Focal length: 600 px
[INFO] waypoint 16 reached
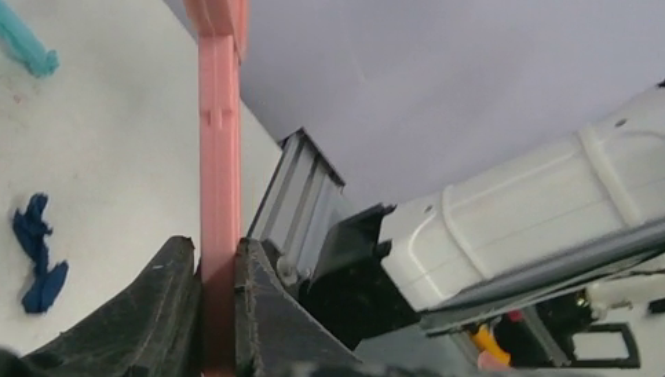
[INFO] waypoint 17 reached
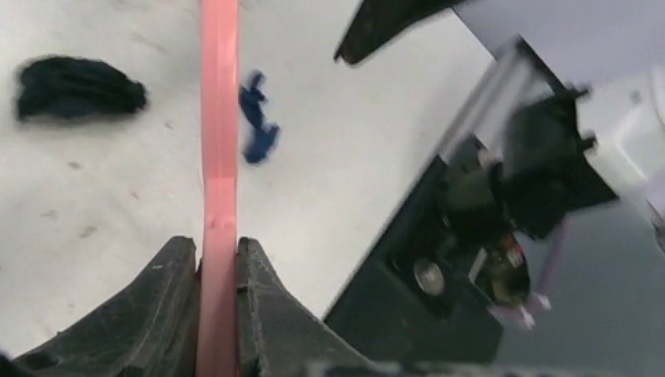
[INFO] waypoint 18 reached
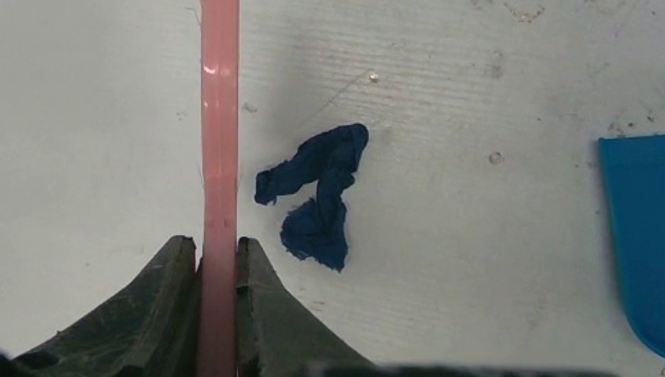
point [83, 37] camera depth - 14 in
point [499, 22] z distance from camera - 13 in
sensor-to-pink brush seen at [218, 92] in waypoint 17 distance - 5 in
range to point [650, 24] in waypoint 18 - 13 in
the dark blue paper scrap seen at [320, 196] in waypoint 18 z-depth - 13 in
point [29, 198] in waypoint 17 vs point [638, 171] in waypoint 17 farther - Point [638, 171] in waypoint 17
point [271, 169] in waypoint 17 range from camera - 18 in
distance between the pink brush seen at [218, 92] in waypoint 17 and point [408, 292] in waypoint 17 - 15 in
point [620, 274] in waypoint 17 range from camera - 27 in
